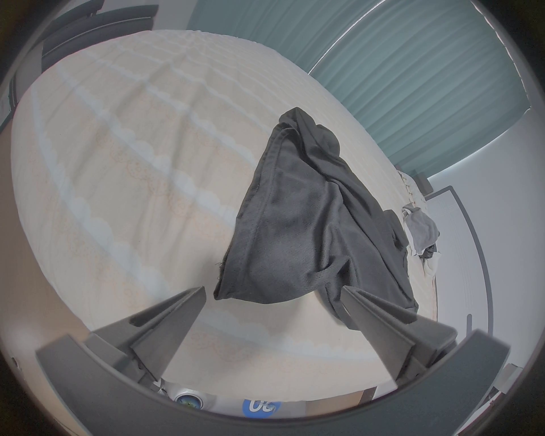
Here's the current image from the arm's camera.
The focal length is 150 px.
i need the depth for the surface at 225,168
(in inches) 6 in
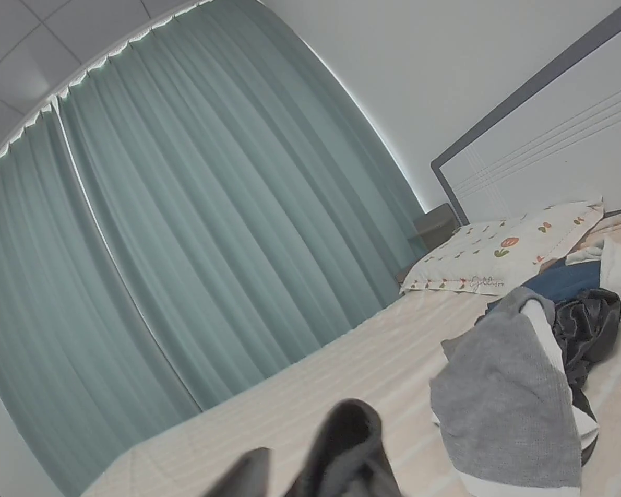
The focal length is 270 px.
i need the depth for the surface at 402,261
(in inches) 62 in
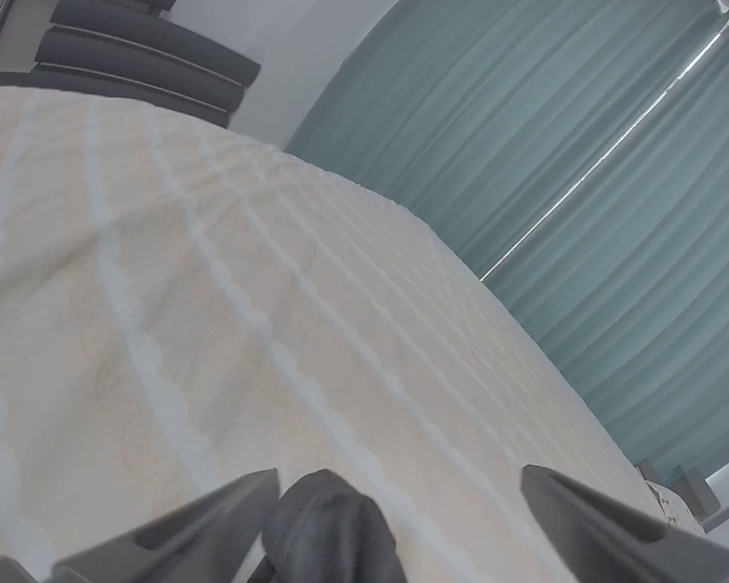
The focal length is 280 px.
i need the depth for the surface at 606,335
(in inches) 41 in
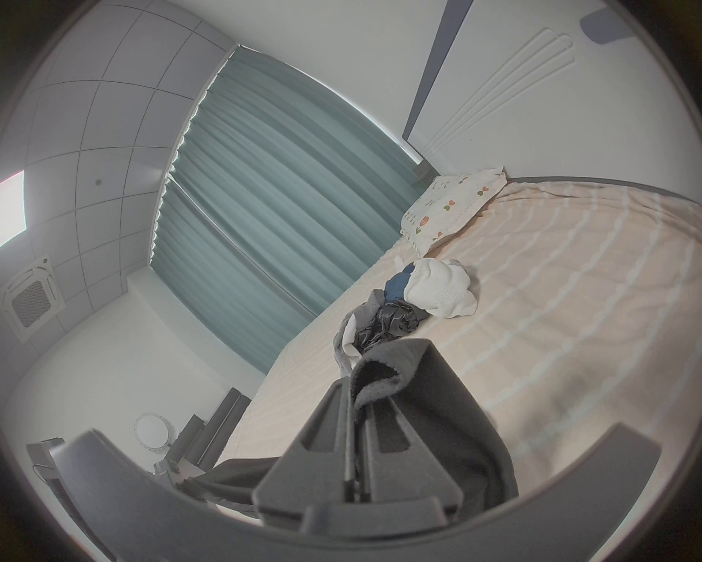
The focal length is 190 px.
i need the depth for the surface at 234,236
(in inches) 71 in
